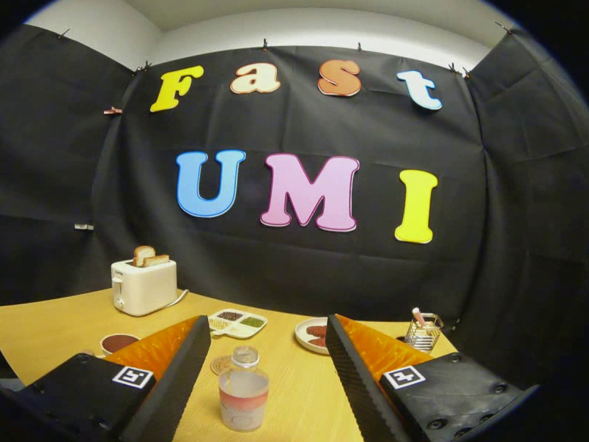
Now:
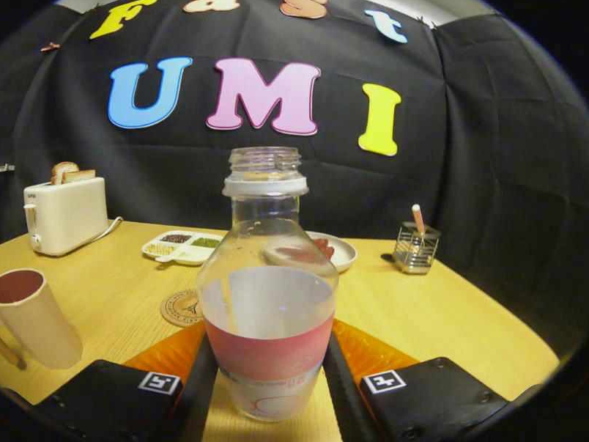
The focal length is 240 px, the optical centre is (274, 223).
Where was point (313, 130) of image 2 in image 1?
[352, 226]
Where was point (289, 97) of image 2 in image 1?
[331, 194]
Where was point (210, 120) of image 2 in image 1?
[264, 217]
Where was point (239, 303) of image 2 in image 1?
[226, 382]
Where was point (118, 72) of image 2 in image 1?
[182, 157]
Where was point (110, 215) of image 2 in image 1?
[180, 288]
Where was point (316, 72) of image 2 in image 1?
[355, 165]
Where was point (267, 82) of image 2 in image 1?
[312, 179]
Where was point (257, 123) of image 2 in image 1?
[303, 221]
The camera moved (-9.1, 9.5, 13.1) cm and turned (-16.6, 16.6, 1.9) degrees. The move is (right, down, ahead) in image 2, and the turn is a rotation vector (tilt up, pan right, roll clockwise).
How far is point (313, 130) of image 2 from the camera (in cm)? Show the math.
Match in image 1: (352, 226)
Lens distortion: too large to triangulate
Depth by eye: about 70.9 cm
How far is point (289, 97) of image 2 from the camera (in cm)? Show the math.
Match in image 1: (331, 194)
Lens distortion: too large to triangulate
Depth by eye: about 67.2 cm
